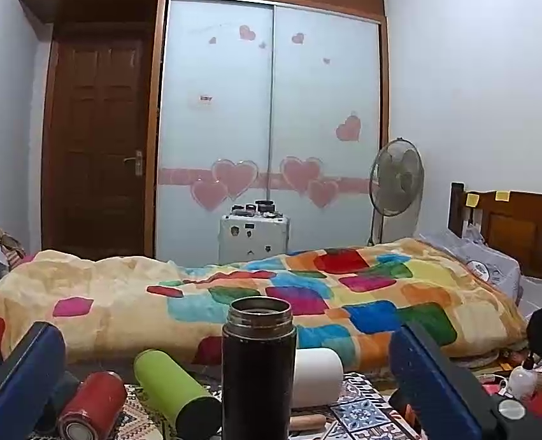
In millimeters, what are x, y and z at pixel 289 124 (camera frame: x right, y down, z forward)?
(123, -605, 2438)

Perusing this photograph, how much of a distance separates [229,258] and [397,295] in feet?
3.749

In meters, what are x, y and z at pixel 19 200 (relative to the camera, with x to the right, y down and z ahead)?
(-1.826, -0.141, 2.431)

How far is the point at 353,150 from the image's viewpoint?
2.545 metres

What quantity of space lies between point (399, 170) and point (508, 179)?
66.3 cm

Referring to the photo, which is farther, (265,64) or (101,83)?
(101,83)

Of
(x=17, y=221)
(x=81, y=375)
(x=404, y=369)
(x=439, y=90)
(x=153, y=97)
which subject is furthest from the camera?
(x=17, y=221)

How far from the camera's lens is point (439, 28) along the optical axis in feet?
6.232

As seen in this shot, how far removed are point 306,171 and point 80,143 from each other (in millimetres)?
1717

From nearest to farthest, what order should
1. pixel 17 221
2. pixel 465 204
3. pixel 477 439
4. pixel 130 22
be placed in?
pixel 477 439 → pixel 465 204 → pixel 17 221 → pixel 130 22

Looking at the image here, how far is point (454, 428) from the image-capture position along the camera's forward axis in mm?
79

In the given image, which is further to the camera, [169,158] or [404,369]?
[169,158]

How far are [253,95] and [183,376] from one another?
214.1 cm

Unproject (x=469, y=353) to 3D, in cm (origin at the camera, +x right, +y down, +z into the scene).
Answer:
(56.3, 37.0, 95.2)

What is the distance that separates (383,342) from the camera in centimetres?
90.8

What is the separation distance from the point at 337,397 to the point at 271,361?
0.842ft

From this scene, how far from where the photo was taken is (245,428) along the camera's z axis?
11.86 inches

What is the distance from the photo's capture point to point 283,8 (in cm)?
233.3

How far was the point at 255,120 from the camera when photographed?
2392 millimetres

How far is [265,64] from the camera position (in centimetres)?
236.1

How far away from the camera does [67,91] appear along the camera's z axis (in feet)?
8.641

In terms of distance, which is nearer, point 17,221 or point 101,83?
point 17,221

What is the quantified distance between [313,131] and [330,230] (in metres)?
0.648
